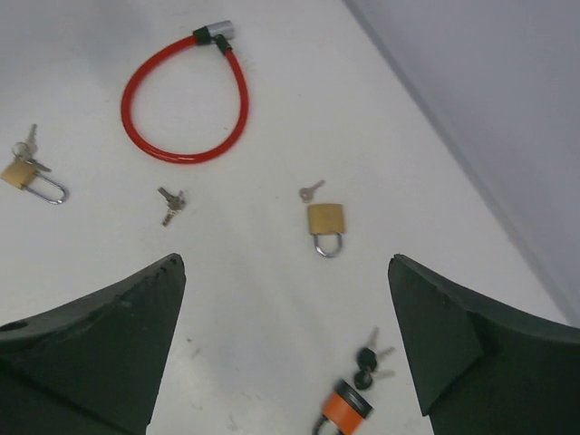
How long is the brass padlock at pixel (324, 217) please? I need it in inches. About 2.8 in.
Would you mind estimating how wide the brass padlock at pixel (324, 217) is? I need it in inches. About 1.9 in.
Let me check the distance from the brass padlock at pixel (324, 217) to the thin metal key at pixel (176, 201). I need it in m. About 0.192 m.
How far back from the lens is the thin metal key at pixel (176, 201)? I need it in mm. About 447 mm.
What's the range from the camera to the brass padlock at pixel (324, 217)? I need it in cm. About 46.6 cm.
